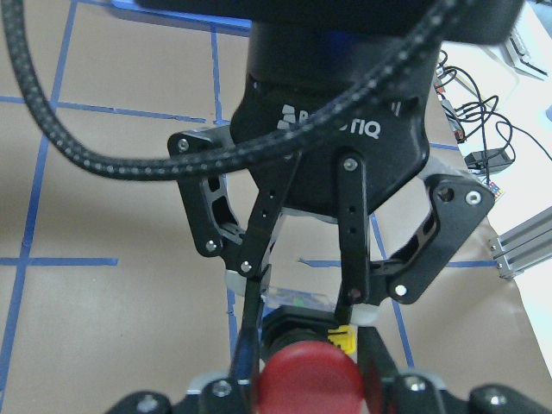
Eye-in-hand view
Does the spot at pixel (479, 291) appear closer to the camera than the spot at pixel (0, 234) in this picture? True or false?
false
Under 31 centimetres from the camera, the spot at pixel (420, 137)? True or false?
true
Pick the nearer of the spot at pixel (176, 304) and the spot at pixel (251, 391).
spot at pixel (251, 391)
